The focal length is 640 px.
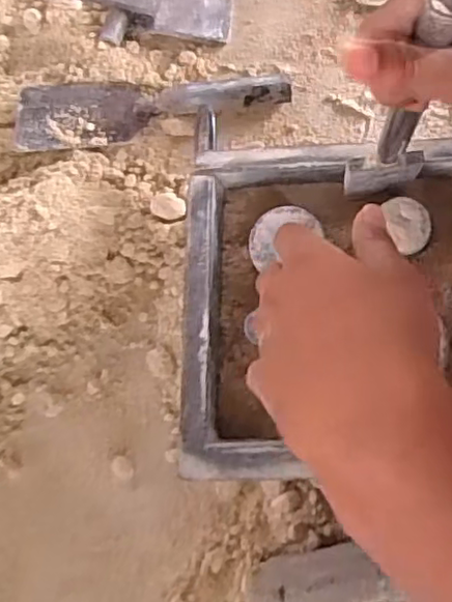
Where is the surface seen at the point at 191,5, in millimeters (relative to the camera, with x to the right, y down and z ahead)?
(-39, -307, 629)

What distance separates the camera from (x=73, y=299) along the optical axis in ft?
2.072

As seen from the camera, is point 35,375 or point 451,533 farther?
point 35,375

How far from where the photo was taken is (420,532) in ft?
0.706

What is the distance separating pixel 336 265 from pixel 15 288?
41.1cm

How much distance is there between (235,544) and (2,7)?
578mm

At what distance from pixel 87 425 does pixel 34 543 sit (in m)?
0.099

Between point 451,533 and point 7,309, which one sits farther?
point 7,309

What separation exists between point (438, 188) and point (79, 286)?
33.8 centimetres

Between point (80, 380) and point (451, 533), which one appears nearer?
point (451, 533)

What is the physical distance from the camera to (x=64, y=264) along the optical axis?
2.010 ft

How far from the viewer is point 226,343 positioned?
537 millimetres

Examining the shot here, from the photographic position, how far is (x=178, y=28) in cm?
62.9

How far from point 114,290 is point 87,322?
3.7 centimetres

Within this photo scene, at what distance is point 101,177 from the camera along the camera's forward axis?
24.72 inches

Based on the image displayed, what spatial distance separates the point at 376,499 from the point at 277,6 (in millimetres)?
559

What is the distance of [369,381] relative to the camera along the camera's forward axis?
0.227 m

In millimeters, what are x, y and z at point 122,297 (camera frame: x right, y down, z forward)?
(-95, -9, 639)

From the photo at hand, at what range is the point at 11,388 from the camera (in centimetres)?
64.2

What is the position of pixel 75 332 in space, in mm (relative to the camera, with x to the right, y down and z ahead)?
(-136, 21, 640)

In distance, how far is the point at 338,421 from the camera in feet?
0.754
